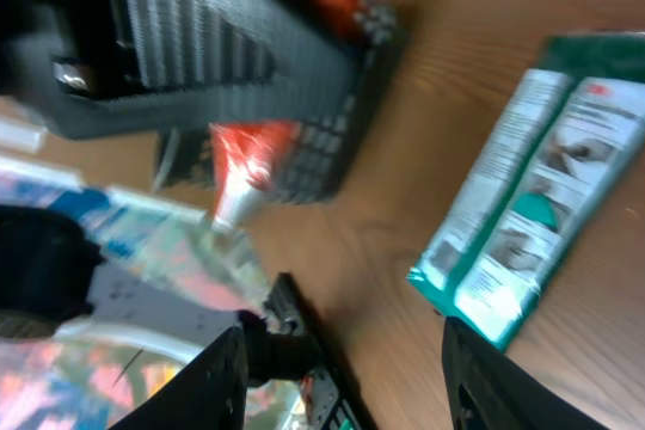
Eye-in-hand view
<question>What direction, left or right, puts the gripper in line with the packet at <591, 100>?</question>
<answer>Right, judging by the image.</answer>
<question>What is the projected distance from the fingertips to the packet at <591, 100> along the approach direction?</question>
<answer>Close to 10.5 inches.</answer>
<question>Vertically, in the gripper's view, how far is the packet at <591, 100> from the jaws' center line?</question>
<answer>0.9 inches up in the wrist view.</answer>
